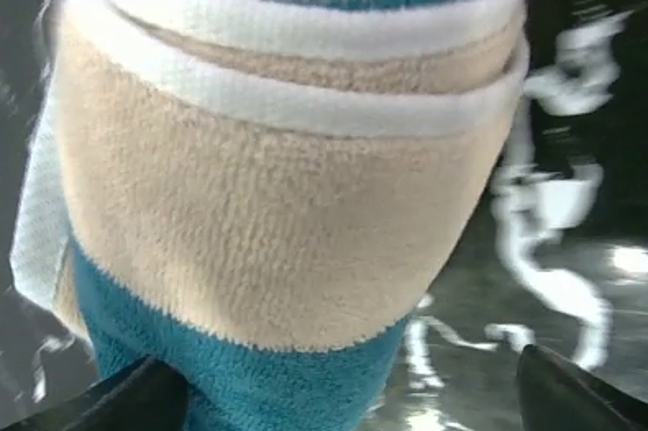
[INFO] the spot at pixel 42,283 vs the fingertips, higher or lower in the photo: higher
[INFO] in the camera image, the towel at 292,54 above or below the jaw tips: above
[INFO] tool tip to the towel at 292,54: 7.5 cm
